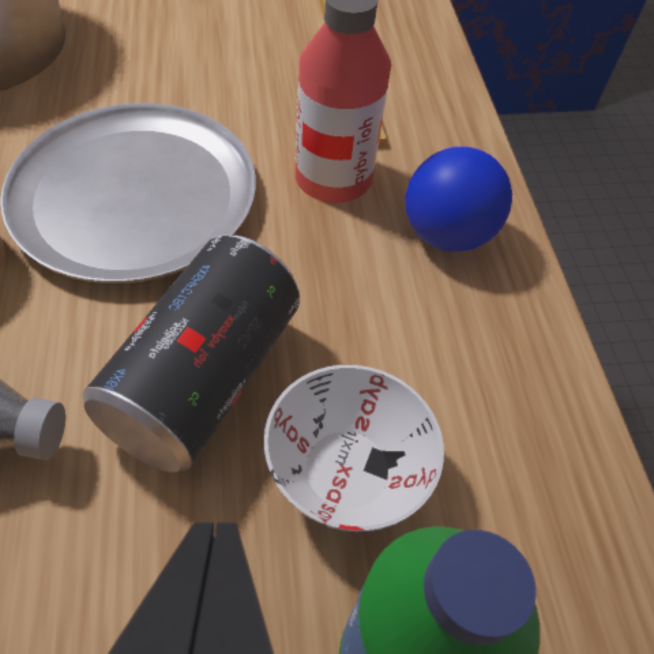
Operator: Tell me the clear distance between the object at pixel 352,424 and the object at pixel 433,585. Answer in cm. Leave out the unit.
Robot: 2.0
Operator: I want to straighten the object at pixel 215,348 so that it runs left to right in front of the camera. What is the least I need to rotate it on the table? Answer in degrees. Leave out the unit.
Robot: 63
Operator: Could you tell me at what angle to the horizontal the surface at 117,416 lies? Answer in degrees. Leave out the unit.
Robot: 89
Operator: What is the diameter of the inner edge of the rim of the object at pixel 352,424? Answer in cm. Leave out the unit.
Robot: 8.5
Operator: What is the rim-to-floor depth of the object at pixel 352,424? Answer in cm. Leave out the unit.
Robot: 3.4
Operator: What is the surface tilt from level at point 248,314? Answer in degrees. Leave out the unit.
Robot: 42
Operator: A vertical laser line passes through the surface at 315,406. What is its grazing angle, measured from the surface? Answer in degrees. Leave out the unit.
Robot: 34
